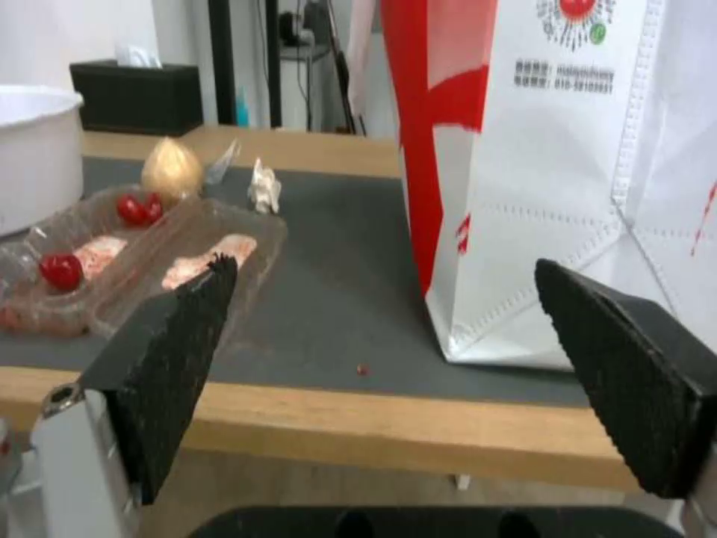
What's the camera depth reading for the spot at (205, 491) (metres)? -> approximately 0.979 metres
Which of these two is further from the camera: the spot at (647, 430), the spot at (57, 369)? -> the spot at (57, 369)
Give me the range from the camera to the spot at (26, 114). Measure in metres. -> approximately 0.499 metres
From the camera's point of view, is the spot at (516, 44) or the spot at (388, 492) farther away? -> the spot at (388, 492)
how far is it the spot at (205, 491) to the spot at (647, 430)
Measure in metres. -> approximately 1.107 metres
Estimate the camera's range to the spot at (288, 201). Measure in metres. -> approximately 0.513 metres
